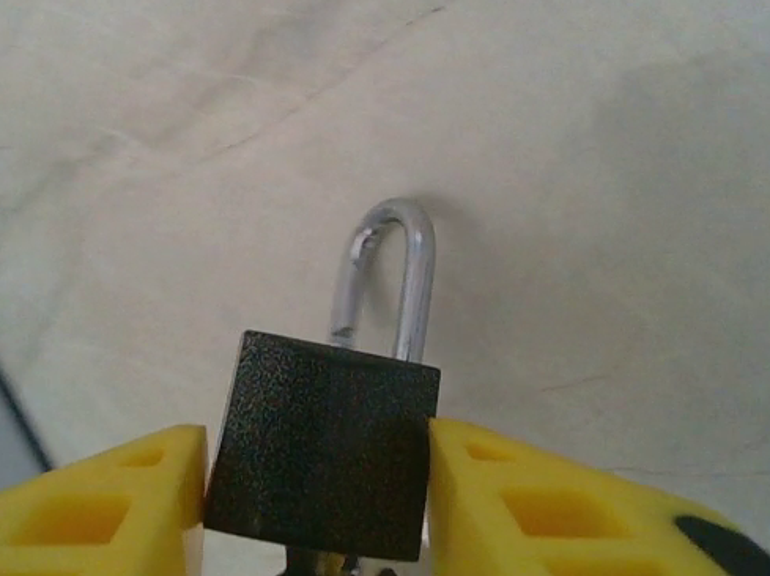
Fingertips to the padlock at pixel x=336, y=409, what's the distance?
1.0 centimeters
